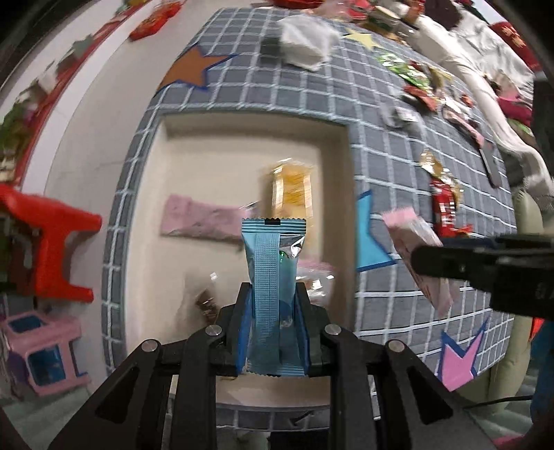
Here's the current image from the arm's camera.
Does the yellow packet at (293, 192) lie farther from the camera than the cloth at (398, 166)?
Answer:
No.
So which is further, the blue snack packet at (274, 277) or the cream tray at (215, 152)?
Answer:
The cream tray.
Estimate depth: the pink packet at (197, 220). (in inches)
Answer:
7.3in.
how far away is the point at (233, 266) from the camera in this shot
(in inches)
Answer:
7.4in.
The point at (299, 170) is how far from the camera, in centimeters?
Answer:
19.4cm.
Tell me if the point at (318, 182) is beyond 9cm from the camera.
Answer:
Yes.
